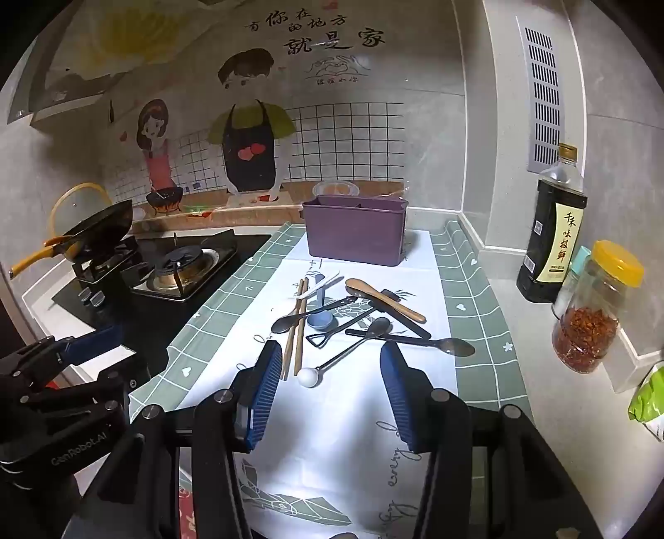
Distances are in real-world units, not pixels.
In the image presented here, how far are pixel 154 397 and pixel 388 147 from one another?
2.092ft

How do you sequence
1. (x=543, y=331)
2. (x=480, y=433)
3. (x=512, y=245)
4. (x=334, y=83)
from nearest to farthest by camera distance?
(x=480, y=433) < (x=543, y=331) < (x=512, y=245) < (x=334, y=83)

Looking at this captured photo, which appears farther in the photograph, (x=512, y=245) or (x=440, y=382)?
(x=512, y=245)

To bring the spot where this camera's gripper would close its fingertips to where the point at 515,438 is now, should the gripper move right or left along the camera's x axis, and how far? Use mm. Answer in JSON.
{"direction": "right", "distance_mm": 52}

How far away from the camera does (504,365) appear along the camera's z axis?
0.24 m

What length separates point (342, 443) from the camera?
0.20 metres

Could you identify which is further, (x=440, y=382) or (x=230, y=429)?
(x=440, y=382)

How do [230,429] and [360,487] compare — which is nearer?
[230,429]

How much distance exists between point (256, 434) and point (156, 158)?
0.95m

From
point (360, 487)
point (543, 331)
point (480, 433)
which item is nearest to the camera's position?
point (480, 433)

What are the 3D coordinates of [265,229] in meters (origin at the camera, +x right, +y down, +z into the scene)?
(-0.177, -0.140, 0.662)

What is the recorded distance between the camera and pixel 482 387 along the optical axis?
229 mm

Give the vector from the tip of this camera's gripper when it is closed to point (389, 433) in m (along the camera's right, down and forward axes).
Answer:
(0.054, 0.106, 0.077)

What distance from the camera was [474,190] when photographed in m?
0.44

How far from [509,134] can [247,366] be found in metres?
0.51

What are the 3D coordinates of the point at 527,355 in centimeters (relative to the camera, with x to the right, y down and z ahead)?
(26.0, 9.8, 25.5)

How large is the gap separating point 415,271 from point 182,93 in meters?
0.82

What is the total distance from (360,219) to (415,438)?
401 millimetres

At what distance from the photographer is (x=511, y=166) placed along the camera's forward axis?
1.006ft

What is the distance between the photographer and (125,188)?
75.2 cm

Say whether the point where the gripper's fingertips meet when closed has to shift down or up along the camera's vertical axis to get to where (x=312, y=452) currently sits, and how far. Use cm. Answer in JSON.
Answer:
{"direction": "down", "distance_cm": 11.7}

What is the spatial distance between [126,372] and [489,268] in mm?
503

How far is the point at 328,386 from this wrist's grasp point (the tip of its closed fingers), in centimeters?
15.1

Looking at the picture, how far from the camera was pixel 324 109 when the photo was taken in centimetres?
49.7

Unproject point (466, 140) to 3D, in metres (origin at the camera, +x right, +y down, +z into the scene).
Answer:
(0.307, -0.322, 0.457)

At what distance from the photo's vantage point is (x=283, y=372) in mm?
273

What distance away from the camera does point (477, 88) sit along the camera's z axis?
0.32m
